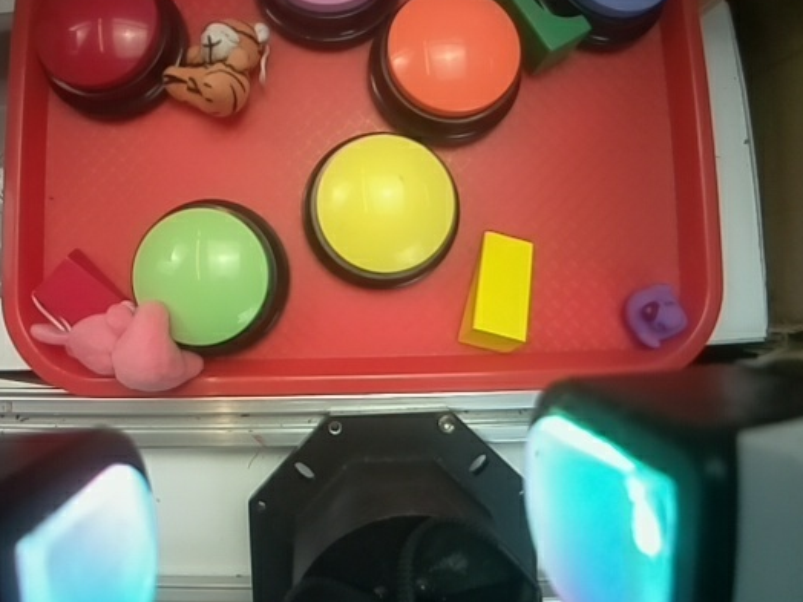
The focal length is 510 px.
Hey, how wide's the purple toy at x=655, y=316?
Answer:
About 3.2cm.
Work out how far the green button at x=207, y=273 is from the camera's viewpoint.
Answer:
About 25.5cm.
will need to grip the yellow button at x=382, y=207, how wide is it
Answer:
About 7.9cm.
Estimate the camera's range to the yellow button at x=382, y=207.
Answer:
About 25.9cm.
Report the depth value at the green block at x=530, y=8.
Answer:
About 27.3cm.
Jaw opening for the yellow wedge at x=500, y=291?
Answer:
About 3.3cm.
